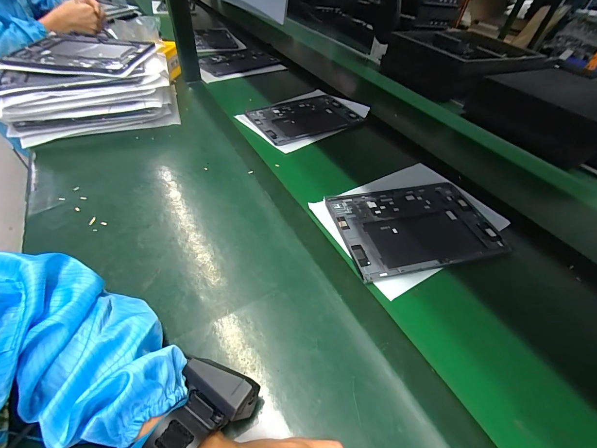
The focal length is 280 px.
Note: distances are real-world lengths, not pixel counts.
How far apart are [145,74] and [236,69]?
0.392 metres

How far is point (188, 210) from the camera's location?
1.470 feet

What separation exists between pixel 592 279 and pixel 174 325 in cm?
57.8

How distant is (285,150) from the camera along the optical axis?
1.970 feet

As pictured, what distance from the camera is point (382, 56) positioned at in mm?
1030

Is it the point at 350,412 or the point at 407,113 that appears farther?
the point at 407,113

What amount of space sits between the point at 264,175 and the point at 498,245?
40.3 cm

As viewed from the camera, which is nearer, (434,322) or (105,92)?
(434,322)

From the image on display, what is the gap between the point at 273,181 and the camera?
19.76 inches

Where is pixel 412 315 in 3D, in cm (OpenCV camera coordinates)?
(14.3, 11.5, 34.6)

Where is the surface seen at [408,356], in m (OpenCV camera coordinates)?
(0.123, 0.149, 0.308)

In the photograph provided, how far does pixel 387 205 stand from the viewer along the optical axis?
486mm

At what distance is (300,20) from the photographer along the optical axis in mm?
1489

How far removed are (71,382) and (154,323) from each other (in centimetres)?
7.5

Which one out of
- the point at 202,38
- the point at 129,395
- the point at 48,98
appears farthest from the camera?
the point at 202,38

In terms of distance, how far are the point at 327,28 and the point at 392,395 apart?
1.635 m

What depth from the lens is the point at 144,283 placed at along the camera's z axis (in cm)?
35.8

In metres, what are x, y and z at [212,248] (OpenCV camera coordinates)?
(-0.123, 0.035, 0.396)

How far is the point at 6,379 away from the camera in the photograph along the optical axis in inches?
8.45

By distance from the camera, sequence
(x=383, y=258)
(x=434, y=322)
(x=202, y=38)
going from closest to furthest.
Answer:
(x=434, y=322)
(x=383, y=258)
(x=202, y=38)

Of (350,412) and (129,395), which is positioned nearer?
(129,395)

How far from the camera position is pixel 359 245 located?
41.5 cm

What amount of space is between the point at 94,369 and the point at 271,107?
64.3cm
